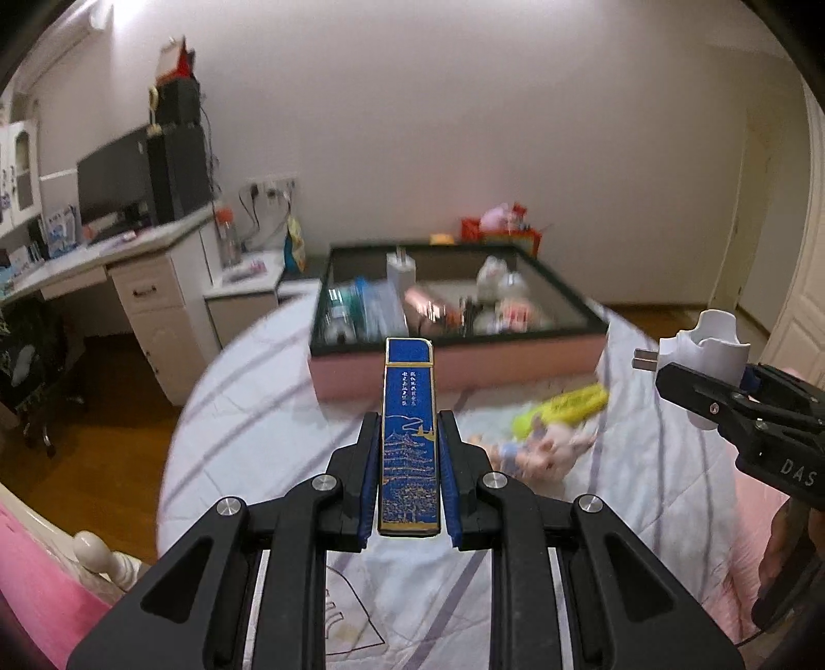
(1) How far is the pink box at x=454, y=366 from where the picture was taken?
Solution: ~25.5 cm
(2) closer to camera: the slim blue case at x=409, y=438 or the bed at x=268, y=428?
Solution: the slim blue case
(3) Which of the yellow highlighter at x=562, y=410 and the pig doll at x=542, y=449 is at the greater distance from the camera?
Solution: the yellow highlighter
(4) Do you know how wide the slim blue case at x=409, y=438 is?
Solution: ~1.8 cm
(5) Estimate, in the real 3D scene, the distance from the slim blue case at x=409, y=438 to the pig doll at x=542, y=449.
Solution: ~11.4 cm
